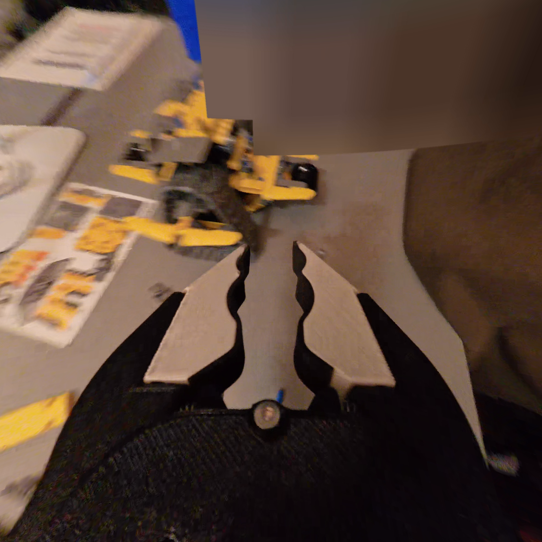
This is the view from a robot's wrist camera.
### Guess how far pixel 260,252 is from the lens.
268 mm

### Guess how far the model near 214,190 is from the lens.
178 mm

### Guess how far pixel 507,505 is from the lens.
218 mm

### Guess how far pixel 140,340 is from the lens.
74 mm

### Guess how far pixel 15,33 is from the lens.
857 mm

